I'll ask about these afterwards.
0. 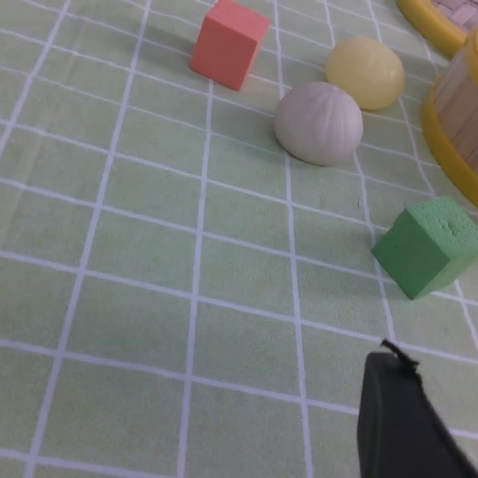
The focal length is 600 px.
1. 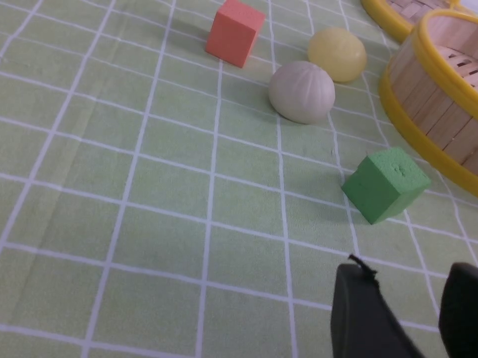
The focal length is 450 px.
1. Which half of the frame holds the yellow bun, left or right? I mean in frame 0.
right
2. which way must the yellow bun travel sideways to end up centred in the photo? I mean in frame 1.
left
